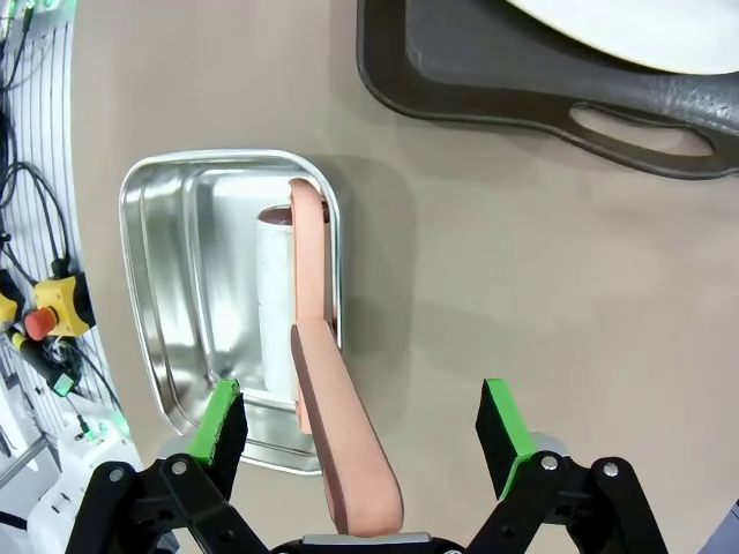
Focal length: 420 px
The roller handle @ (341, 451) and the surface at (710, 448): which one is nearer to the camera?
The roller handle @ (341, 451)
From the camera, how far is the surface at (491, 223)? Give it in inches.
Approximately 8.5 in
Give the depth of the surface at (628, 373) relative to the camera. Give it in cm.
Approximately 22.5 cm
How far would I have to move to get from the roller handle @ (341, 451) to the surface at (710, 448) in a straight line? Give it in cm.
Approximately 29.9 cm
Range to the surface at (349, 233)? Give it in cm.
Approximately 23.6 cm
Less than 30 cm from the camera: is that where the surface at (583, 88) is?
Yes
